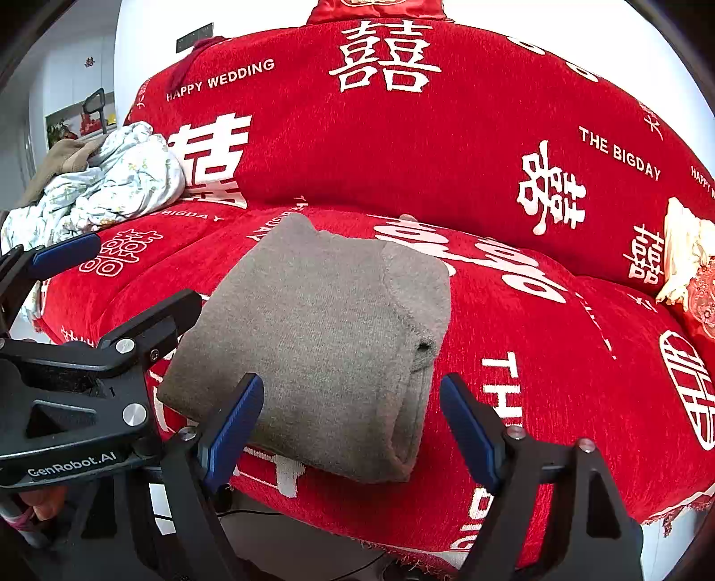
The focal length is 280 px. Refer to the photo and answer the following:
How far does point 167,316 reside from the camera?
0.09 m

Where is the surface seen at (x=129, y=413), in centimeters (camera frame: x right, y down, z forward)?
(-6.2, 3.0, 5.3)

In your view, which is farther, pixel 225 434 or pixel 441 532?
pixel 441 532

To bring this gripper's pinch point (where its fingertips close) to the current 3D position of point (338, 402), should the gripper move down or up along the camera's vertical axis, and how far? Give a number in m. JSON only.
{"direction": "down", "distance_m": 0.024}

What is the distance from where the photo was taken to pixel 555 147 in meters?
0.40

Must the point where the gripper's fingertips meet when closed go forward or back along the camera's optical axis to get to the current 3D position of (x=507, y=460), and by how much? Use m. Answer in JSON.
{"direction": "back", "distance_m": 0.066}

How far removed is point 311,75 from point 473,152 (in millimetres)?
425

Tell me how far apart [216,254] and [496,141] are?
563 millimetres

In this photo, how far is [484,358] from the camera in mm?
240

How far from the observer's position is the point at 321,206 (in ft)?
2.00

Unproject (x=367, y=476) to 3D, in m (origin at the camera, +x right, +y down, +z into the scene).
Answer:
(0.010, 0.101, 0.139)

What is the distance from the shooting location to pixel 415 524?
0.15 m

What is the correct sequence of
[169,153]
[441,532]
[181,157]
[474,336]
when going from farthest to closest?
[181,157] > [169,153] > [474,336] > [441,532]

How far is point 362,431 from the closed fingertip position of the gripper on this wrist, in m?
0.04

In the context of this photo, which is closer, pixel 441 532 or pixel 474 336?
pixel 441 532

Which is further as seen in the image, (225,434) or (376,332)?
(376,332)

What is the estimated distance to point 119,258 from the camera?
1.293ft

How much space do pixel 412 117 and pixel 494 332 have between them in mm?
454

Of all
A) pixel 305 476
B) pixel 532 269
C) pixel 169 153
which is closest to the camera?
pixel 305 476

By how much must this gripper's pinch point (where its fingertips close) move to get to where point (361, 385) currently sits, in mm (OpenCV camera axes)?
(5, 14, 41)

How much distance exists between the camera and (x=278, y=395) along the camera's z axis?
0.17 metres

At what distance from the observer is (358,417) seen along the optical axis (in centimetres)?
15.6

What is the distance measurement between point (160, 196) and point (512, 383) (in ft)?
2.78

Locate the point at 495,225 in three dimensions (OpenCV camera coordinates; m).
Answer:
(0.302, -0.168, 0.502)

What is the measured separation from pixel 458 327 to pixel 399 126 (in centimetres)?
43.5

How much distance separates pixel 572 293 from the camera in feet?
1.28

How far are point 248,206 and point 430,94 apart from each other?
1.774 feet
